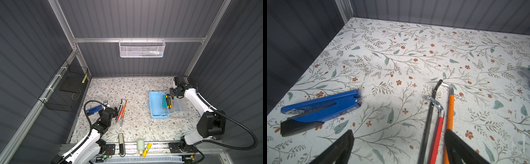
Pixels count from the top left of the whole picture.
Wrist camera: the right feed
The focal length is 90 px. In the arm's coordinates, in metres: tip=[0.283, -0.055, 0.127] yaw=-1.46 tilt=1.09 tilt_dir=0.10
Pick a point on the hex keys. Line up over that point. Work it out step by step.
Hex keys: at (439, 132)
Where the gripper would land: (396, 144)
Gap right in the image ≈ 0.089 m
Gap up in the image ≈ 0.018 m
Image right, in the arm's axes = (cos(yaw), sin(yaw)) = (cos(-1.46), sin(-1.46)) = (0.111, -0.994)
Image up, in the arm's axes = (-sin(yaw), cos(yaw)) = (0.994, 0.111)
Move = gap right × image right + gap up × image up = 0.089 × (0.111, -0.994) + 0.018 × (0.994, 0.111) = (0.028, -0.086) m
Goal = tip + move = (0.283, -0.055) + (0.028, -0.086) = (0.311, -0.141) m
Distance to move = √(0.028² + (-0.086)²) = 0.090 m
Lined up before the move (within 0.02 m)? 0.090 ≥ 0.02, so no
